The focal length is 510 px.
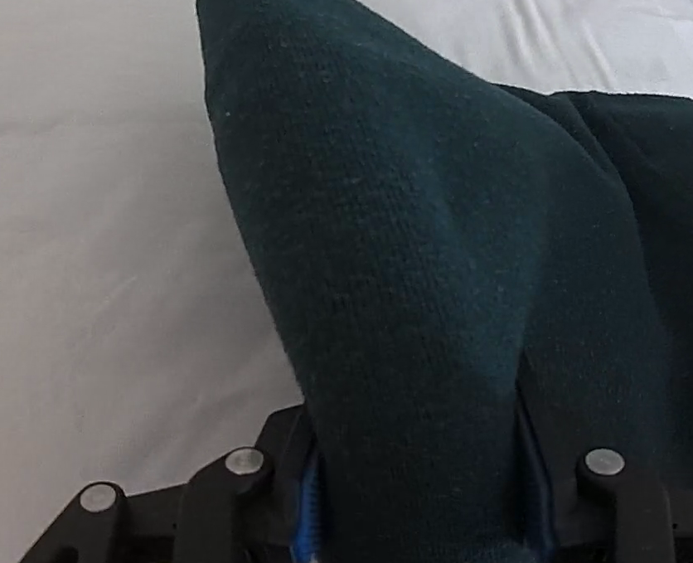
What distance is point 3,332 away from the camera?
0.189 m

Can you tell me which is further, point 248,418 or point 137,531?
point 248,418

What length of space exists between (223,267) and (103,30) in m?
0.182

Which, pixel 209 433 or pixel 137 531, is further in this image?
pixel 209 433

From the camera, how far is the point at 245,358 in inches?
8.06

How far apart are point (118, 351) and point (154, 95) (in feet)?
0.448

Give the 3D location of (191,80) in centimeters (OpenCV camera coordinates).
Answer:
(-8.8, -10.7, 25.6)

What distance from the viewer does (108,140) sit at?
0.765 ft

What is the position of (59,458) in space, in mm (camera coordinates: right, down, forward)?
(-119, 73, 175)

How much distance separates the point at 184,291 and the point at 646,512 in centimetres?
18.9

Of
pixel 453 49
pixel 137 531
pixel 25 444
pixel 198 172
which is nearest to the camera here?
pixel 137 531

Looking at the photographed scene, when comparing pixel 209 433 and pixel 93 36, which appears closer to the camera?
pixel 209 433

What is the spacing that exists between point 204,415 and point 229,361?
0.025 meters

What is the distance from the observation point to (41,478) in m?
0.170

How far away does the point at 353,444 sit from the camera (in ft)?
0.308

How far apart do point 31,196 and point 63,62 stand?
9.4 centimetres

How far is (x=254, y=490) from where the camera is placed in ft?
0.261

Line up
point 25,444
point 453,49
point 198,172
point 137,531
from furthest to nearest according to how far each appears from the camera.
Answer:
point 453,49 > point 198,172 > point 25,444 > point 137,531

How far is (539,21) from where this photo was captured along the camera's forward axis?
34.2cm

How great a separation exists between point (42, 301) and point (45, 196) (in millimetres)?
54

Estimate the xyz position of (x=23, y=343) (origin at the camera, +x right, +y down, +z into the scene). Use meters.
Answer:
(-0.143, 0.030, 0.190)

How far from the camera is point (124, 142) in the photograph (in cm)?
23.4

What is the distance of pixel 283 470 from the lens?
3.37 inches
